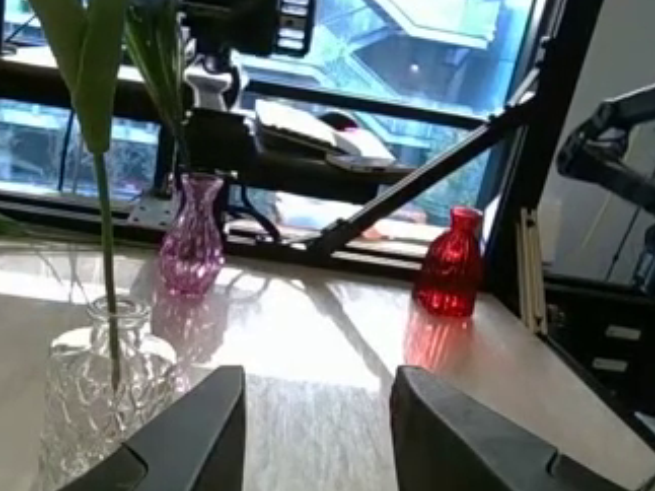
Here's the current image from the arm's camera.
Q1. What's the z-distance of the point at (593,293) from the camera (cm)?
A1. 87.0

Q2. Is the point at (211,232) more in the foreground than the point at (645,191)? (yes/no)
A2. Yes.

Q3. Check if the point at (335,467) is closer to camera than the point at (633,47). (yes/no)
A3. Yes.

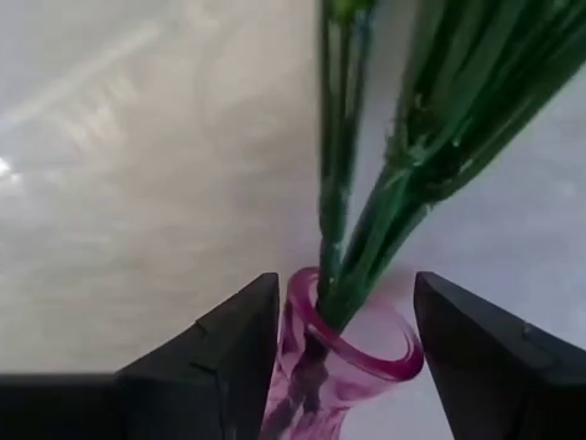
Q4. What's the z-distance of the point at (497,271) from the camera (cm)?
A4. 11.3

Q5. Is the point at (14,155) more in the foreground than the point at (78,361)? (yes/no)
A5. Yes.

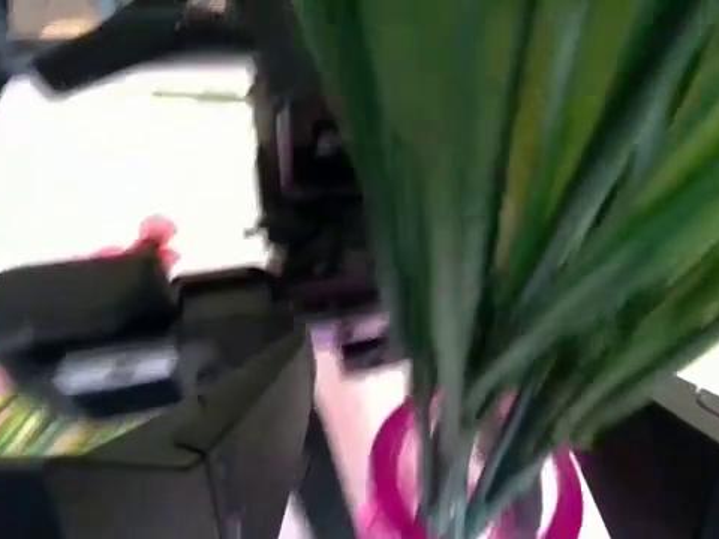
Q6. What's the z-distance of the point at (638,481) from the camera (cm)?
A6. 7.5

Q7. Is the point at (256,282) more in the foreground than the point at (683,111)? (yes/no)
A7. No.

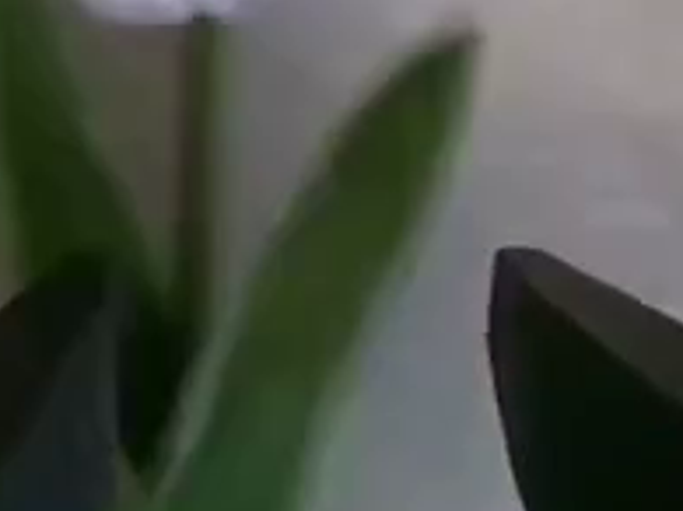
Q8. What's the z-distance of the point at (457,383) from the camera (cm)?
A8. 13.2

